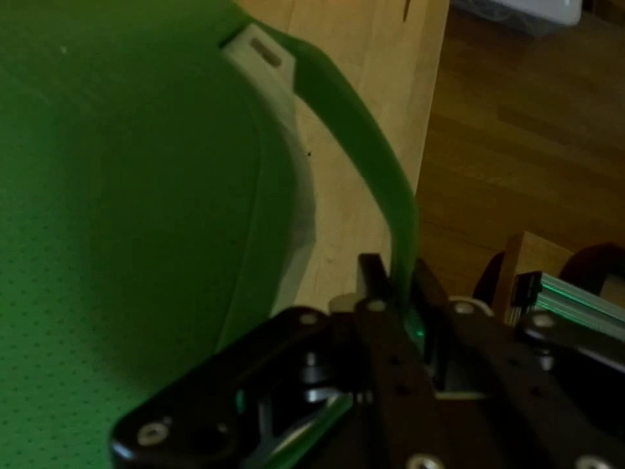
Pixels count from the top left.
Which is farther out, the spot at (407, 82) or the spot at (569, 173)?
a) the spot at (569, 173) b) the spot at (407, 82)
a
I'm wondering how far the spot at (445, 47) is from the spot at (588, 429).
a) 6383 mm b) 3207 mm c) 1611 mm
c
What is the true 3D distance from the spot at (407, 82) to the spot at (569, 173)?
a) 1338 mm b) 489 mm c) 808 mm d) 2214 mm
a
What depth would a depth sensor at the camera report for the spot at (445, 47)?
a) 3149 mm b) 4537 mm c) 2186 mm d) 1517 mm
d
